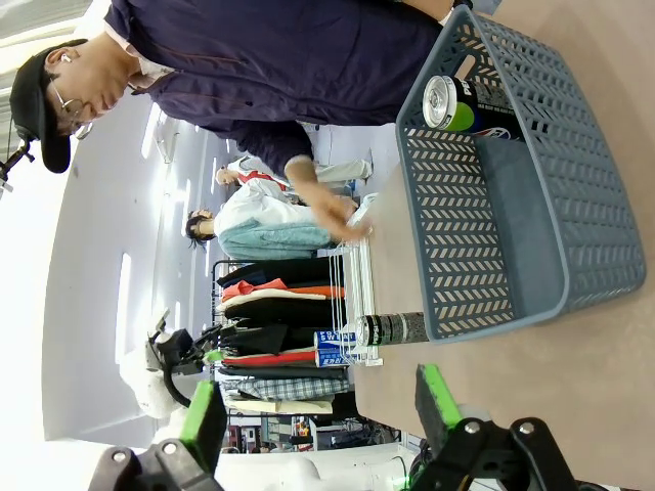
### Of pixel (379, 13) and pixel (197, 423), which sits deeper in the scene? Use a full sentence.
Given pixel (379, 13) and pixel (197, 423), the farther one from the lens is pixel (379, 13).

### Find out if pixel (356, 59) is farther than 40 inches from the camera
(yes/no)
No

### Estimate the camera's range to pixel (179, 55). Use a full sentence.
From the look of it, pixel (179, 55) is 20.8 inches from the camera.

### please estimate depth for pixel (334, 51)
Tell me briefly.
The range from the camera to pixel (334, 51) is 21.2 inches.

### From the camera, how far is pixel (282, 23)? Tell me briefly.
The z-distance from the camera to pixel (282, 23) is 19.6 inches.

